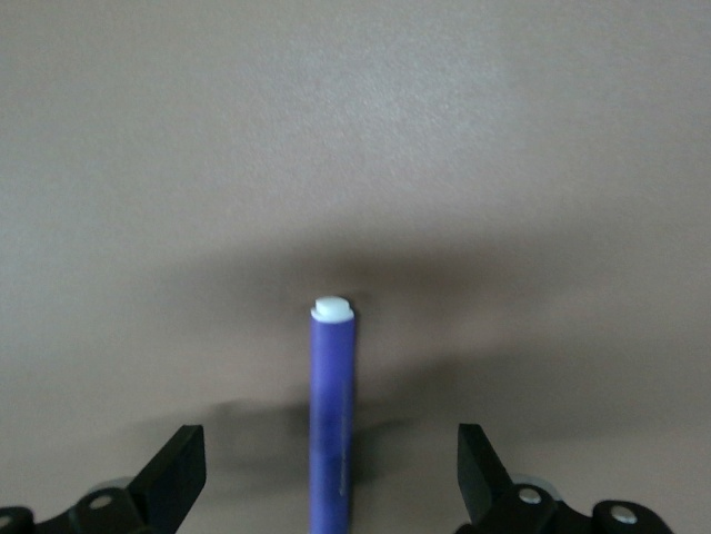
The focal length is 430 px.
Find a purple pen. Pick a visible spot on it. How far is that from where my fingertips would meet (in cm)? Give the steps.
Where the fingertips would meet: at (331, 434), depth ~ 16.4 cm
Purple pen: at (331, 314), depth ~ 14.7 cm
Forward = object depth - fingertip depth = 14.7 - 16.4 = -1.7 cm
Right of the fingertips ~ 0.1 cm
Down from the fingertips ~ -4.8 cm
Straight-line distance = sqrt(forward**2 + right**2 + down**2) = sqrt((-1.7)**2 + 0.1**2 + (-4.8)**2) = 5.1 cm
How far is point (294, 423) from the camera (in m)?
0.16
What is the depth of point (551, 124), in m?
0.14
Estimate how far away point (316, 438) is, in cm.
15.4
